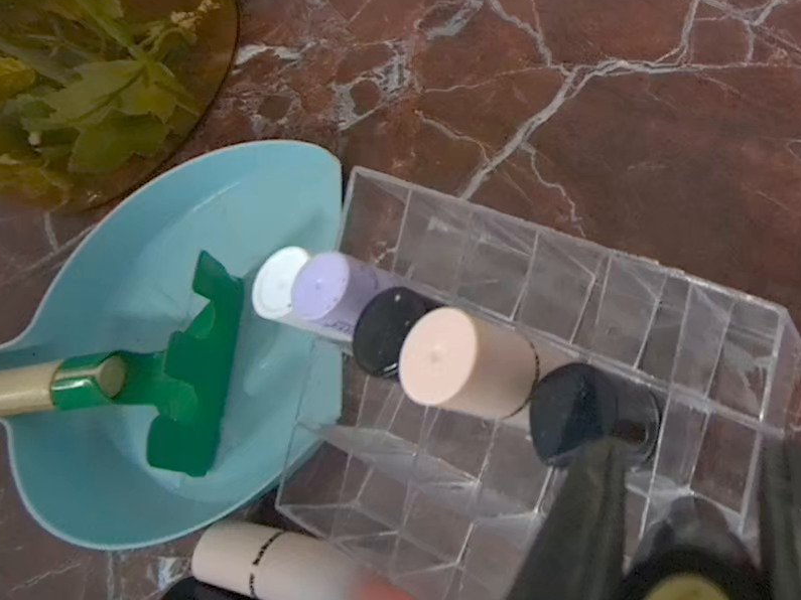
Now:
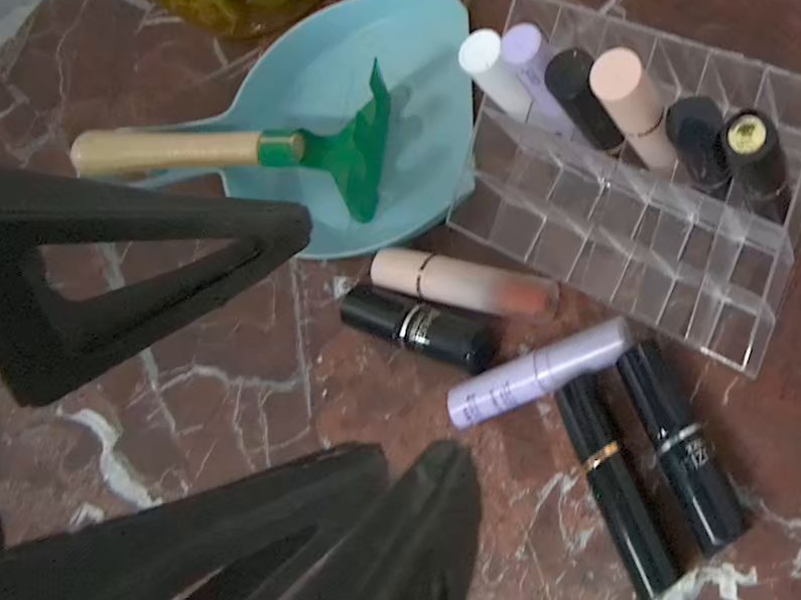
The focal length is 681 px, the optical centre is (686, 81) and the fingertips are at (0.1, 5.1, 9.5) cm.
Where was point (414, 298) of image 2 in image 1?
out of view
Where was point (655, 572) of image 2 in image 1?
out of view
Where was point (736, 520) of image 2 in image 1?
out of view
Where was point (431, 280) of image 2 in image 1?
[269, 578]
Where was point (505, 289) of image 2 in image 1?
[365, 591]
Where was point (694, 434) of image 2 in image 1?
out of view
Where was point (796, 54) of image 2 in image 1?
[753, 201]
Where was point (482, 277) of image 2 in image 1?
[335, 573]
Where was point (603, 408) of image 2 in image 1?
out of view
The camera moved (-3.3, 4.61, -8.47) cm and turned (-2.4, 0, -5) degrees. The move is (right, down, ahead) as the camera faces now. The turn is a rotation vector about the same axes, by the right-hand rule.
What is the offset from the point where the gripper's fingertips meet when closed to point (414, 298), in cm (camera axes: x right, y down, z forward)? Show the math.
Same point in image 1: out of view, so can't triangulate
Estimated depth: about 32.3 cm
Right of the camera: about -12.9 cm
Down from the camera: about 9.6 cm
From the fingertips = (right, down, depth) - fingertips = (-12.9, 9.6, 32.3) - (0.1, 5.1, 9.5) = (-13.0, 4.5, 22.8) cm
Would closing now pinch that exact spot? no
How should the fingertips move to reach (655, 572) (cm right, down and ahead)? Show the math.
Same point in image 1: out of view, so can't triangulate
Estimated depth: about 24.8 cm
Right of the camera: about -1.1 cm
Down from the camera: about 16.7 cm
From the fingertips = (right, down, depth) - fingertips = (-1.1, 16.7, 24.8) - (0.1, 5.1, 9.5) = (-1.2, 11.6, 15.3) cm
Would closing now pinch that exact spot? no
